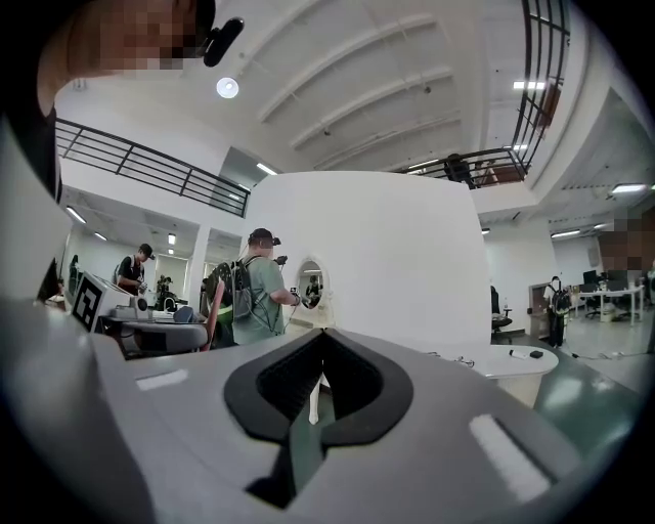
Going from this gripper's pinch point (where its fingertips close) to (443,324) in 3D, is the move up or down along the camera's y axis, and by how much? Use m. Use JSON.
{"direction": "down", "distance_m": 0.480}

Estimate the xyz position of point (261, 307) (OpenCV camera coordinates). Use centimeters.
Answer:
(-45.3, 36.5, 101.1)

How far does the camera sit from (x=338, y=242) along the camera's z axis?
172.6 centimetres

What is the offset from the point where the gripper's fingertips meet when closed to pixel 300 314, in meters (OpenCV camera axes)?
(-0.298, 0.650, 1.653)

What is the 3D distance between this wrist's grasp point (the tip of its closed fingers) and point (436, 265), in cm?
132.9

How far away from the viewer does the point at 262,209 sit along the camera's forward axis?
3.041m

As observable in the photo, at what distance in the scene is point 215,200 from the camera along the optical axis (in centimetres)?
308.6

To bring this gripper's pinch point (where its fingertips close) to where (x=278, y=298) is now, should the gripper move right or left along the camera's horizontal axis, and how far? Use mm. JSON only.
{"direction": "left", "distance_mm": 331}

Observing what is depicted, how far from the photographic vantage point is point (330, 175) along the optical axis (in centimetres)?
202.1

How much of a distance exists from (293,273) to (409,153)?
6646 mm

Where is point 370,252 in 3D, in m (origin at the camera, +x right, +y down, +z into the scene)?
(0.437, -0.033, 1.470)

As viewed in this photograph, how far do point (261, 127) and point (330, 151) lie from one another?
2851 millimetres

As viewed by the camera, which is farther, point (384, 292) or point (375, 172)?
point (375, 172)

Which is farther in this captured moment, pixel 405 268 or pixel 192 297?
pixel 192 297

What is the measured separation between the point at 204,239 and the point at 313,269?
260.2 cm

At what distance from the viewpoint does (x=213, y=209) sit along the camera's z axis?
116.53 inches

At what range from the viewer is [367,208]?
5.164 feet

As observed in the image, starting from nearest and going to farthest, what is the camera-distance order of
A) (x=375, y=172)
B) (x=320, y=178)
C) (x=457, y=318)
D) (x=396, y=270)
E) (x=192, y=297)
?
1. (x=457, y=318)
2. (x=396, y=270)
3. (x=375, y=172)
4. (x=320, y=178)
5. (x=192, y=297)

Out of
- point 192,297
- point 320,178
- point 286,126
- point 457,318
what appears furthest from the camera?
point 286,126

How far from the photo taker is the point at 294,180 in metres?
2.537

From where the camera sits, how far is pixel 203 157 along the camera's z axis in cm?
306.8

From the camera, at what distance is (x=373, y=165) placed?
20.235 feet

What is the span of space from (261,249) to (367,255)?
3.232ft

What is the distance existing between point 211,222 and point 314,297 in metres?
2.889

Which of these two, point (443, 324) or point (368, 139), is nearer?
point (443, 324)

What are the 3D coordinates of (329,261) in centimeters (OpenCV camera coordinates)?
(3.4, 6.6, 175.2)

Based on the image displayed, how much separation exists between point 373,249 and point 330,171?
1.332 metres
